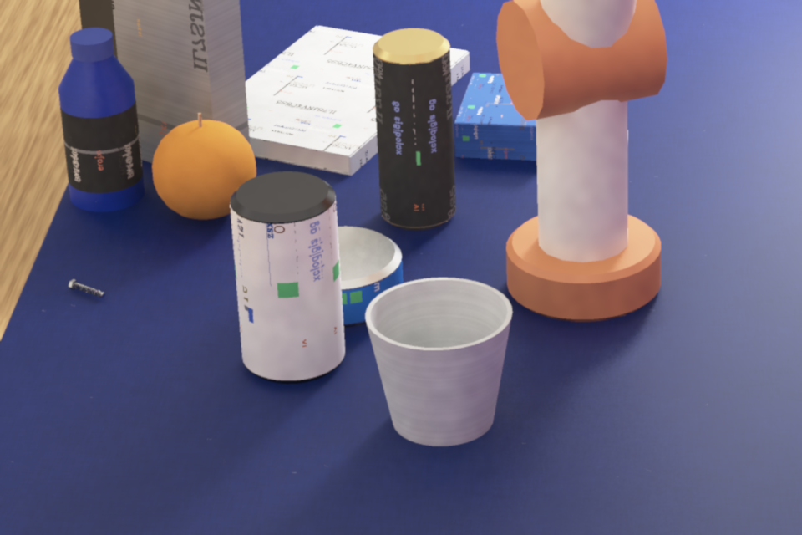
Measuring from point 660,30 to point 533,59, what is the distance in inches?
3.28

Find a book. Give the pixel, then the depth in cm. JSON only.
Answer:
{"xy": [321, 101], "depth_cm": 210.7}

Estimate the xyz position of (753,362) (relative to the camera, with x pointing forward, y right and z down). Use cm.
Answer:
(177.5, 22.4, 6.0)

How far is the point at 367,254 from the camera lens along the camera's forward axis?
6.071 feet

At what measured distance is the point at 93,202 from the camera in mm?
1995

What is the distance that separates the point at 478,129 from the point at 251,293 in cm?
34.2

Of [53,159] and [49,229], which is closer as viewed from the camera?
[49,229]

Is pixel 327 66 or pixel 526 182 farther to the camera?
pixel 327 66

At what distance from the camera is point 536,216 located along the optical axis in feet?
6.442

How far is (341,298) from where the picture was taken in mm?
1776

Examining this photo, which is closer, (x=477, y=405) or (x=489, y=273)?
(x=477, y=405)

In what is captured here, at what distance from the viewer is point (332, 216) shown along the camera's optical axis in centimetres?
173.8

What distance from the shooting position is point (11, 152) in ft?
12.095

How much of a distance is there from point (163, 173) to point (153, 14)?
0.405ft

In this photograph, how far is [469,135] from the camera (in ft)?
6.686

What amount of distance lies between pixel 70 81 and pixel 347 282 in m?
0.281

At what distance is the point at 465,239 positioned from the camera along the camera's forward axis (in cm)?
193.7

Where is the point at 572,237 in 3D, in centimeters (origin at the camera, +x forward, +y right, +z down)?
(182.2, 11.2, -1.9)
